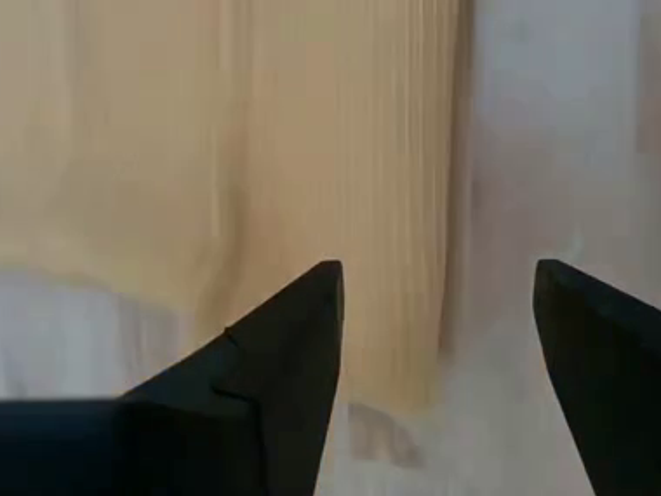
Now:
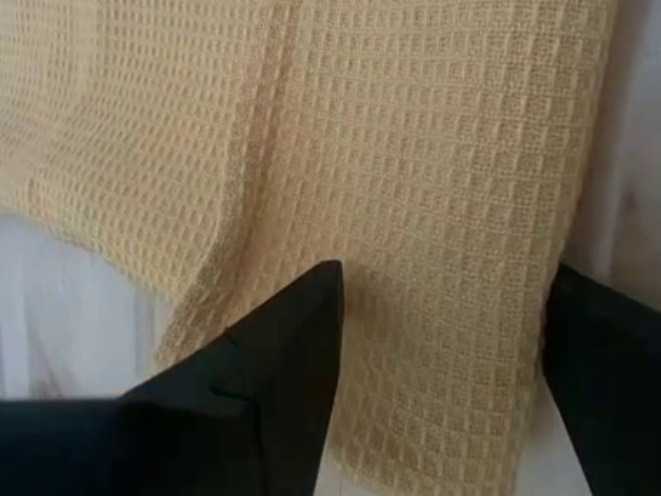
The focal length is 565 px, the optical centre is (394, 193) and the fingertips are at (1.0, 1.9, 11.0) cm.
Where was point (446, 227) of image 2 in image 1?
[376, 222]
